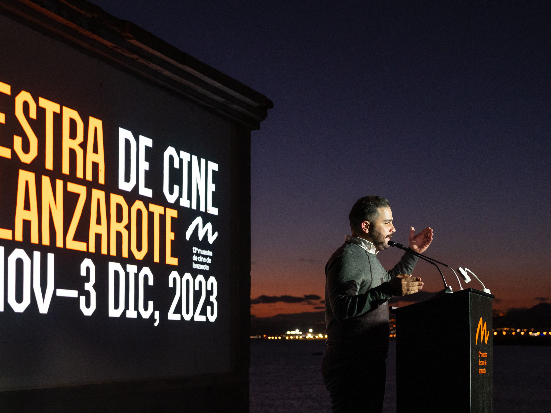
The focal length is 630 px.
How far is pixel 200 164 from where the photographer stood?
4.43 meters

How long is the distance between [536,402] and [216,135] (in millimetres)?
44233

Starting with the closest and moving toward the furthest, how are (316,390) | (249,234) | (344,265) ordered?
(344,265) < (249,234) < (316,390)

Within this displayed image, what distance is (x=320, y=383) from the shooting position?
58897 mm

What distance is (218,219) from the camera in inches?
180

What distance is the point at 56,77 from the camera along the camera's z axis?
3393 millimetres

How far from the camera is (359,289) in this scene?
9.17 feet

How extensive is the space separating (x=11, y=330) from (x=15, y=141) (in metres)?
0.91

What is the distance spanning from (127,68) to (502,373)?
77.5m

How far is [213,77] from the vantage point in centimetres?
447

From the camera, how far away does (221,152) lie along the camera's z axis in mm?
4661

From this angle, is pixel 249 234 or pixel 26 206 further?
pixel 249 234

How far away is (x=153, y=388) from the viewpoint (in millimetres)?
3830

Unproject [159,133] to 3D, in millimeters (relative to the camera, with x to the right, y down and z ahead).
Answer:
(-748, -474, 4082)

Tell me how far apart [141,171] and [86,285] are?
0.81 metres

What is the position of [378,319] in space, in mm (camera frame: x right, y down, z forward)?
(453, 500, 2767)

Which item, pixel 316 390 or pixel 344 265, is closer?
pixel 344 265

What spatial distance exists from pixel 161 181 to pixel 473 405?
7.83 feet

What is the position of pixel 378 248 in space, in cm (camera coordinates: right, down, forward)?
(49, 20, 299)

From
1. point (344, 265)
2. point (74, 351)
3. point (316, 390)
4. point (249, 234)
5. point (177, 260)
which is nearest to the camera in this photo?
point (344, 265)

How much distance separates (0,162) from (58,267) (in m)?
0.60

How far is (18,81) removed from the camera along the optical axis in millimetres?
3165
